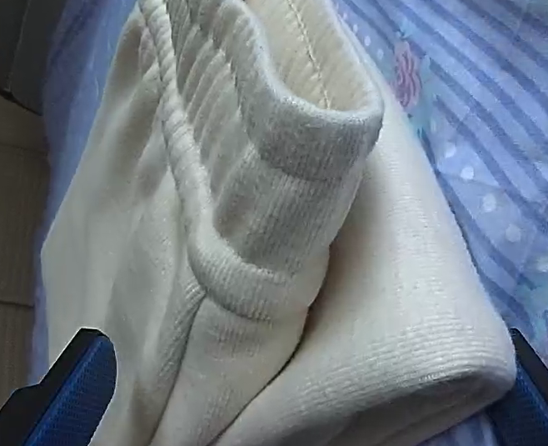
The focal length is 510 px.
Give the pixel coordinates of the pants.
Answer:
(255, 197)

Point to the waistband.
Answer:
(255, 48)

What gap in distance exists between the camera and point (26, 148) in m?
2.345

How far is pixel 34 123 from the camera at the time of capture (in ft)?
7.434

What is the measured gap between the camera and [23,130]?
2.284m

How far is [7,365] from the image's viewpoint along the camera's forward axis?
161.3 centimetres

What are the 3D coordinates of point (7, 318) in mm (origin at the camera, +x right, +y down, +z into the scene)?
(-1010, 373, 1736)

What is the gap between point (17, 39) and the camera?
1.678 m

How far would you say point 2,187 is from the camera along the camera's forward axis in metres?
2.113

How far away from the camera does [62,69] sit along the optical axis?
4.317 feet

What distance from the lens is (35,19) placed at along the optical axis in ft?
5.249
